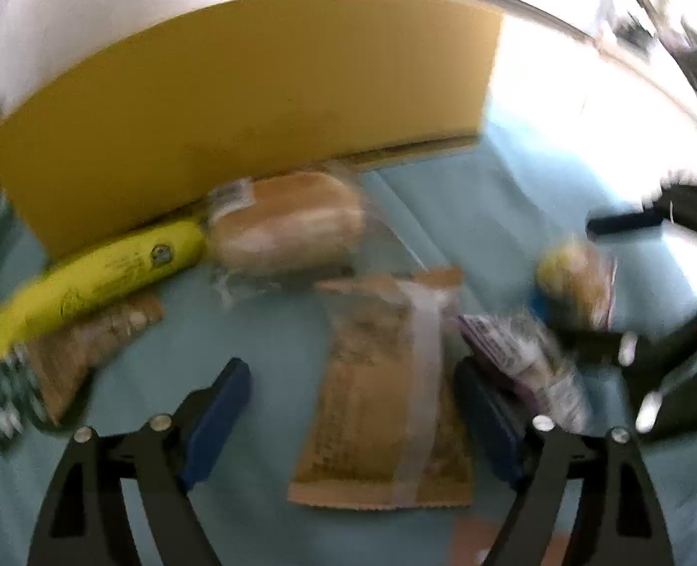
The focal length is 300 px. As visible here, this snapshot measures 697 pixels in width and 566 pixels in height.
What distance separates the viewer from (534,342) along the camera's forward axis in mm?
98

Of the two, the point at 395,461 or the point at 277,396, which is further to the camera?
the point at 277,396

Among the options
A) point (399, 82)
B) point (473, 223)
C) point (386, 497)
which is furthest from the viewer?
point (473, 223)

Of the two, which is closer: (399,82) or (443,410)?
(443,410)

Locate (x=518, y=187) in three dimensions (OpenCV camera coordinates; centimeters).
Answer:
(12.4, -6.9, 18.9)

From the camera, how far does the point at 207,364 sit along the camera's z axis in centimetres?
11.8

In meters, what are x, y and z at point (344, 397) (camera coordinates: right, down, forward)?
(-0.001, 0.041, 0.103)

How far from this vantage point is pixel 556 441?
2.40 inches

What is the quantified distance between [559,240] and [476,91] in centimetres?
11.4

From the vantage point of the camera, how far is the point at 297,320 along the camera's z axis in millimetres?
131

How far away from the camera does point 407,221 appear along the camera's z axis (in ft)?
0.54

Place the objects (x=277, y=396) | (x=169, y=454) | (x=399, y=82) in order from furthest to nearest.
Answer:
(x=399, y=82) > (x=277, y=396) > (x=169, y=454)

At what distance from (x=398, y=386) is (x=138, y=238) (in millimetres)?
134

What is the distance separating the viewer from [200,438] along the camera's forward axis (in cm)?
6.8

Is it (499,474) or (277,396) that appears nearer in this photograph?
(499,474)

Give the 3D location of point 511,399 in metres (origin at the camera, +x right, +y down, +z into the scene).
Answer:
(0.055, 0.039, 0.086)

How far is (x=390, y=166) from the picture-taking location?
192 millimetres

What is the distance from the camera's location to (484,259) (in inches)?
5.99

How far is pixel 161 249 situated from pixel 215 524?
0.12 metres

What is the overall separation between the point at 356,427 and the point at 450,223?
0.12 metres

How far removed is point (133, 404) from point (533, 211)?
0.26m

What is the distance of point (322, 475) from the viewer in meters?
0.09

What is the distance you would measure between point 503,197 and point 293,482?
20.2cm
